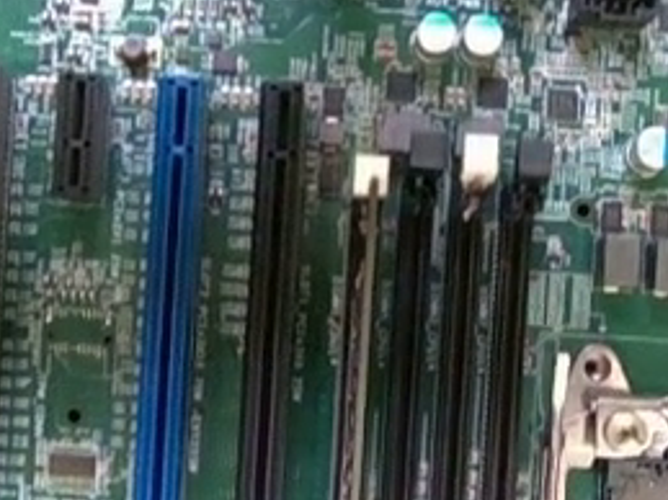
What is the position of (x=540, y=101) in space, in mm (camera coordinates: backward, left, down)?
(-215, -42, -30)

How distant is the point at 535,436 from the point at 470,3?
9.0 centimetres

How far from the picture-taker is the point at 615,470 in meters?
0.21

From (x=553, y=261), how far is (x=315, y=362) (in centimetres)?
5.3

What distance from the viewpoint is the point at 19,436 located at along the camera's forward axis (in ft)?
0.68

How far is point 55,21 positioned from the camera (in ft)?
0.70

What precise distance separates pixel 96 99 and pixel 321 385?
7.3cm

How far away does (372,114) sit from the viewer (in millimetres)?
214

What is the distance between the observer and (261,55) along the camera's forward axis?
8.44 inches

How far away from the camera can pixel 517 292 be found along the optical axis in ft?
0.68

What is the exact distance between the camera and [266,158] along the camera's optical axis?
0.20 meters

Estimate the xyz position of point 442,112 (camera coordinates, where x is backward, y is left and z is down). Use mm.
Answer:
(-214, -22, -28)

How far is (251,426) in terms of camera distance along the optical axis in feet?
0.65

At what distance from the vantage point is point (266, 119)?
202 millimetres

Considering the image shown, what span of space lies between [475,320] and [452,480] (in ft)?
0.11

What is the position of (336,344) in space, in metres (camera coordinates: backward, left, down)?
(-0.208, 0.000, 0.019)

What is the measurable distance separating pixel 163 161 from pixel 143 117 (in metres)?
0.01
